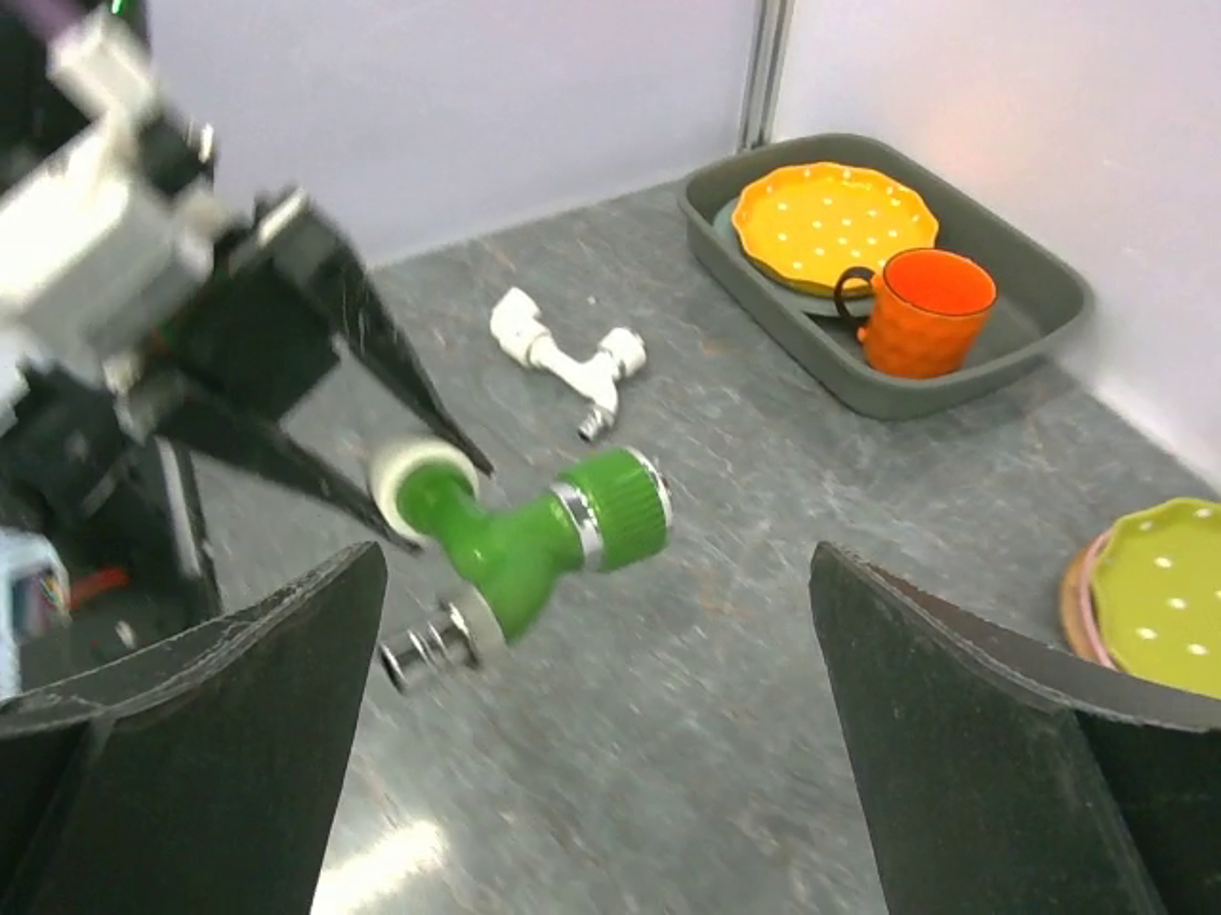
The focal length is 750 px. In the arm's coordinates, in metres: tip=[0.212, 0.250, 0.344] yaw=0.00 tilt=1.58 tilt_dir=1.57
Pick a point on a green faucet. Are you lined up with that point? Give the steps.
Green faucet: pixel (600, 519)
Going straight down, the gripper lands at: (597, 903)
Error right in the image ≈ 0.001 m
Error up in the image ≈ 0.055 m
Image right, in the arm's axes = (cos(yaw), sin(yaw)) = (cos(0.00), sin(0.00)) = (1.000, 0.000)
Image up, in the arm's axes = (-sin(yaw), cos(yaw)) = (0.000, 1.000)
Move = error right · image right + error up · image up = 0.001 · (1.000, 0.000) + 0.055 · (0.000, 1.000) = (0.001, 0.055) m
Target = tip + move = (0.212, 0.250) + (0.001, 0.055) = (0.213, 0.305) m
Length of the move = √(0.001² + 0.055²) = 0.055 m
Lined up (within 0.02 m)? 0.055 ≥ 0.02, so no
